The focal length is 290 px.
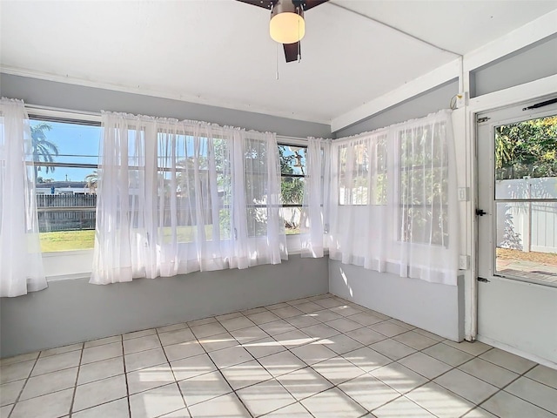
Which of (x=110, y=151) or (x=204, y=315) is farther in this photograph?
(x=204, y=315)

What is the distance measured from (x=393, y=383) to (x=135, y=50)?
10.9 feet

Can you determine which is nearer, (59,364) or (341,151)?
(59,364)

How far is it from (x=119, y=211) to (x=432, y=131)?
127 inches

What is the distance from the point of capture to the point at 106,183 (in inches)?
112

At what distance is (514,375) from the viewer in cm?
220

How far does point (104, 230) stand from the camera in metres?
2.81

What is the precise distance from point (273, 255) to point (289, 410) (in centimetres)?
195

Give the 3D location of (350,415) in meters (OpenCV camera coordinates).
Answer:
(0.45, 1.30, 1.82)

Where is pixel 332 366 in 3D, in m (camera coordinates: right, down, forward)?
(0.44, 1.30, 2.40)

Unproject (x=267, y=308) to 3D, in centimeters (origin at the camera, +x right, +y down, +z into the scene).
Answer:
(-14, 130, 379)

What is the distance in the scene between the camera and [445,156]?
9.28 ft

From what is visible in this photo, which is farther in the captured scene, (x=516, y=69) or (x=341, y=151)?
(x=341, y=151)

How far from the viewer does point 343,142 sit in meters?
4.08

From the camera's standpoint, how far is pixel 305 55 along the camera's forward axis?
258 cm

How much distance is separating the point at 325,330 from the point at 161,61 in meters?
3.09

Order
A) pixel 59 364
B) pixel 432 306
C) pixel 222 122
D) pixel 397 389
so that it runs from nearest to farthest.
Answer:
pixel 397 389 → pixel 59 364 → pixel 432 306 → pixel 222 122

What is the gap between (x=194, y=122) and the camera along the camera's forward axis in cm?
329

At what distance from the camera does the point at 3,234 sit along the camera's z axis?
8.14 ft

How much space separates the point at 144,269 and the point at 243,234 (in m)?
1.12

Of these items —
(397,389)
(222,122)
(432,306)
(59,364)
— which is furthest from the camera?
(222,122)

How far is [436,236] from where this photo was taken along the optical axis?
2.91 metres

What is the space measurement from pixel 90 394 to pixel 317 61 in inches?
127
